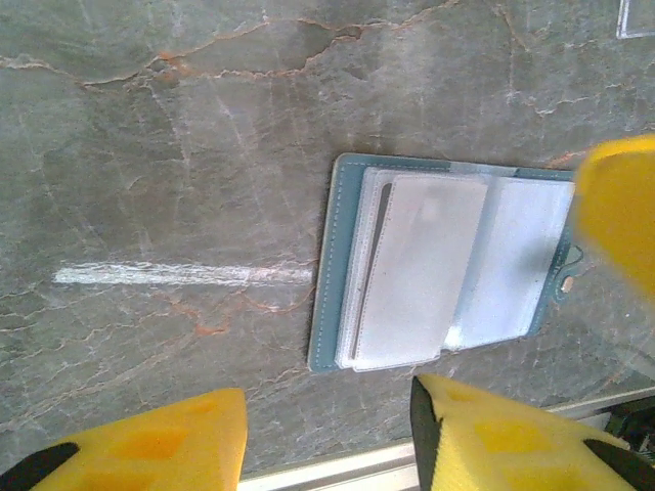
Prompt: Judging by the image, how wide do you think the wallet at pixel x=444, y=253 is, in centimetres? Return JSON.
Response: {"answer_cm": 9.9}

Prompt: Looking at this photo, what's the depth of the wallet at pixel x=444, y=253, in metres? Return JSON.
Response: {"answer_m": 0.185}

